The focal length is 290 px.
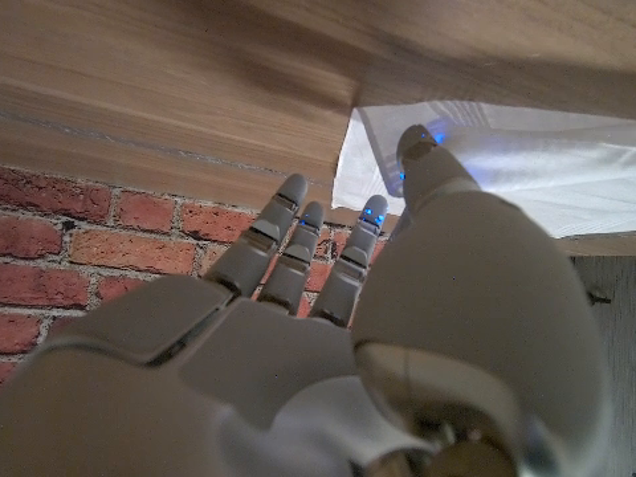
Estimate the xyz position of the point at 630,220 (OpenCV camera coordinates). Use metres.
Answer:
(0.385, -0.021, 0.326)

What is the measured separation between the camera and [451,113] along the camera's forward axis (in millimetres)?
167

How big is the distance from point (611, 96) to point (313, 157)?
21.6cm

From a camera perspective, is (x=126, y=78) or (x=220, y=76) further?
(x=126, y=78)

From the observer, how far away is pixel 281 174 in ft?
1.175

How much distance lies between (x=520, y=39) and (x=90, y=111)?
0.310m

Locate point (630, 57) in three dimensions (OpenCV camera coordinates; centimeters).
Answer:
(13.6, -7.3, 11.7)

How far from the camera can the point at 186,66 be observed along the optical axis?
184 mm

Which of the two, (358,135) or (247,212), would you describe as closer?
(358,135)

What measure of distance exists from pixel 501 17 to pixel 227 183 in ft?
1.246

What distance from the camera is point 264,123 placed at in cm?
23.8

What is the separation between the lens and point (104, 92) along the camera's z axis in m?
0.232

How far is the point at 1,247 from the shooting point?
0.518 meters

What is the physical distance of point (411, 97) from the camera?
0.171 meters

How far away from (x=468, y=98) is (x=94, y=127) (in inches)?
12.84

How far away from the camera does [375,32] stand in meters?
0.133

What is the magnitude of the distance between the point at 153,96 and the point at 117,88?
0.022 metres

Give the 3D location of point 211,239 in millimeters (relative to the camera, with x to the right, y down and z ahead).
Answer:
(-203, 2, 595)

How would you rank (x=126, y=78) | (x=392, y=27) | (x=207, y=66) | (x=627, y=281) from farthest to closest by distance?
(x=627, y=281) > (x=126, y=78) > (x=207, y=66) > (x=392, y=27)

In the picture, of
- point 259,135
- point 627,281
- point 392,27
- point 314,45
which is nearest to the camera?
point 392,27

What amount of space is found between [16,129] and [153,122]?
0.184m

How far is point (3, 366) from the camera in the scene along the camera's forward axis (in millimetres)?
510

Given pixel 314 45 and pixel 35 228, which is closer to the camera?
pixel 314 45
